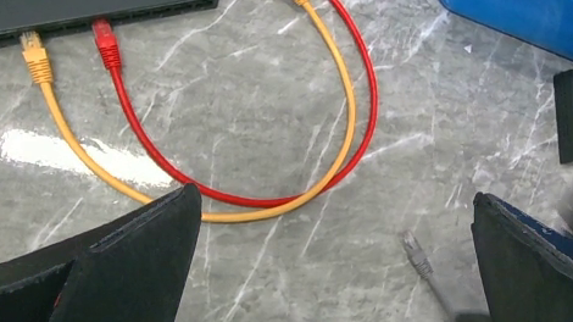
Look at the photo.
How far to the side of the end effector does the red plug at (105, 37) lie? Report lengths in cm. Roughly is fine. 17 cm to the left
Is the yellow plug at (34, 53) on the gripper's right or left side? Left
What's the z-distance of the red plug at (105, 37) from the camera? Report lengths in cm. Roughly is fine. 33 cm
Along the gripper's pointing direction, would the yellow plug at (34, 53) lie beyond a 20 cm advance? No
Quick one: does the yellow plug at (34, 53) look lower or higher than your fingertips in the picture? Higher
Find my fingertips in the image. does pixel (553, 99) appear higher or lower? Higher
